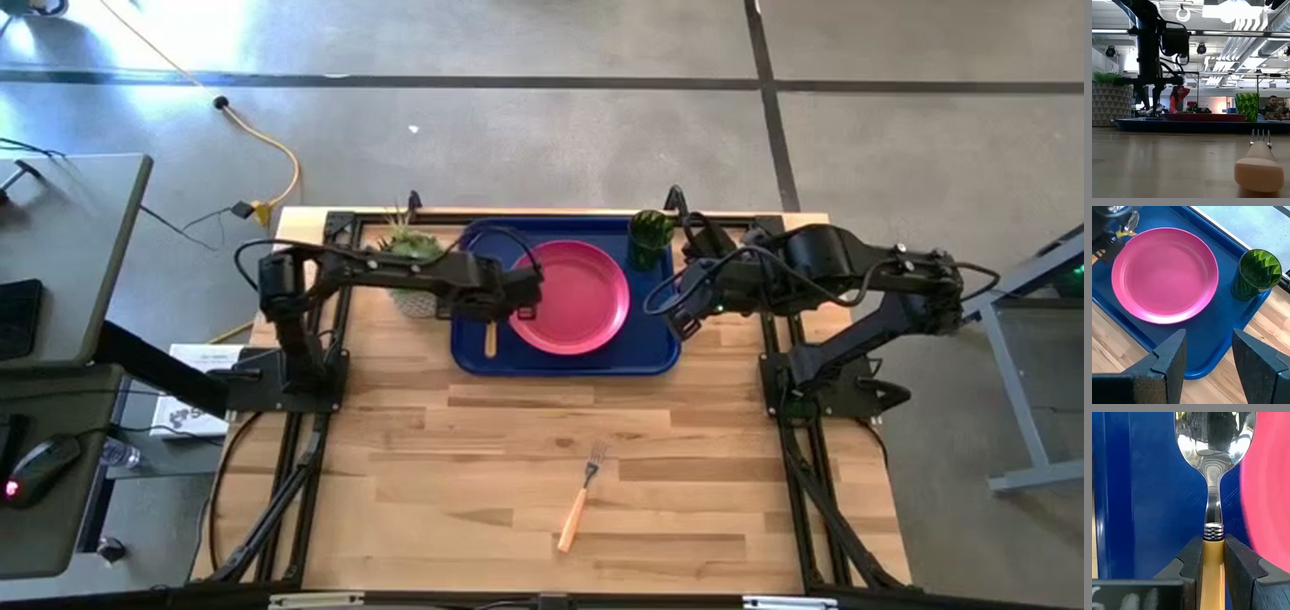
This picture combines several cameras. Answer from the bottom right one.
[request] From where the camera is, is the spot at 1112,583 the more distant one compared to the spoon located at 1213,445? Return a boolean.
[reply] false
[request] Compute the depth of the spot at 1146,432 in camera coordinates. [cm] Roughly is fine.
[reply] About 15 cm from the camera.
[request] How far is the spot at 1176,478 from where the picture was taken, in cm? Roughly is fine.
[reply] About 15 cm.
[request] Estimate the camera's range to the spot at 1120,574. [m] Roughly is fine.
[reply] Estimated at 0.15 m.
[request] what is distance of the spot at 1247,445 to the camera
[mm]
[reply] Depth: 90 mm.
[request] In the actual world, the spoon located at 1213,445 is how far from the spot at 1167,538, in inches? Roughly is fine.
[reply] Roughly 4 in in a straight line.
